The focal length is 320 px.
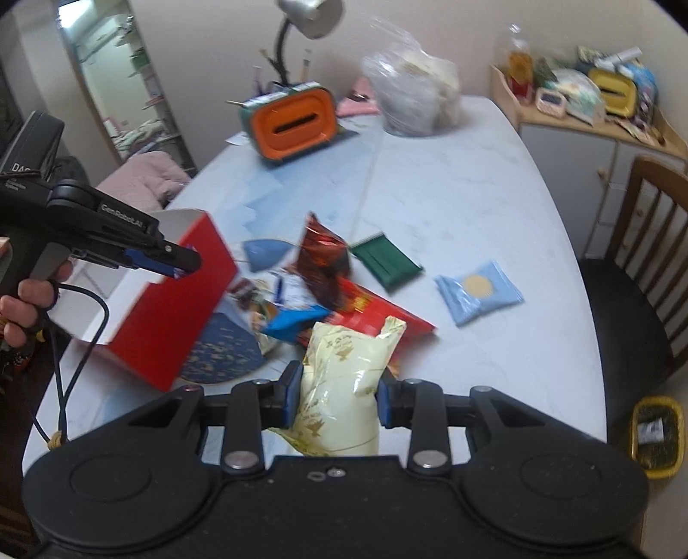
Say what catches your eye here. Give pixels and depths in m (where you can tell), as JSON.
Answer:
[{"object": "red chip bag", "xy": [379, 310]}, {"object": "light blue packet", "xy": [477, 293], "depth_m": 0.312}, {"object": "pale yellow snack bag", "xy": [344, 370], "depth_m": 0.123}, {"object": "green packet", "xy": [385, 260], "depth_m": 0.377}, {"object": "red box", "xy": [172, 310], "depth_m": 0.333}]

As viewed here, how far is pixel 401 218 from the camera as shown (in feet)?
1.454

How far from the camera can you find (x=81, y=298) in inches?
17.05

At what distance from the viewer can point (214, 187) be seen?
65.2 centimetres

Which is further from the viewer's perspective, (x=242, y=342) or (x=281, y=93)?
(x=281, y=93)

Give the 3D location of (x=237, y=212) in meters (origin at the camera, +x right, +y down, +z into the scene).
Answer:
(-0.183, -0.147, 0.553)

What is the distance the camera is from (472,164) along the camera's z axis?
505 mm

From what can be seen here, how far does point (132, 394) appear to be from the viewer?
334 mm

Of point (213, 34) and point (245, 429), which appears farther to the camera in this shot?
point (213, 34)

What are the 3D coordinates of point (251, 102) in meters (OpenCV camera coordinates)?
(-0.180, -0.396, 0.566)

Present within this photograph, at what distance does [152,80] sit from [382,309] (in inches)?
131.37

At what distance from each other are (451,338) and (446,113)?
51.7cm

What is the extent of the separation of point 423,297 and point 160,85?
1372mm

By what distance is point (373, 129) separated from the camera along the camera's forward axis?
0.685m

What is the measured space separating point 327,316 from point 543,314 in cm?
23.0

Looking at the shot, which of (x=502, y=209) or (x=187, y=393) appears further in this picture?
(x=502, y=209)

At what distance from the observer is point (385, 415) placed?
0.099m

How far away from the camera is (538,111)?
0.587 m
